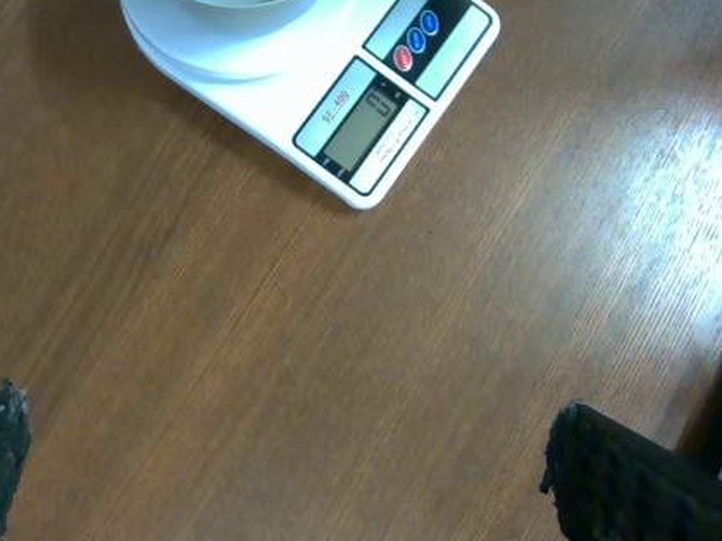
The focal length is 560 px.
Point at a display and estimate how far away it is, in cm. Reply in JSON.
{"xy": [352, 142], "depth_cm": 32.7}
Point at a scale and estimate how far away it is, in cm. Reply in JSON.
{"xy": [336, 83], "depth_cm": 32.9}
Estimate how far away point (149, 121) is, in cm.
35.0
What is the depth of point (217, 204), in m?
0.339
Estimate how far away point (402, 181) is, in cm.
34.1
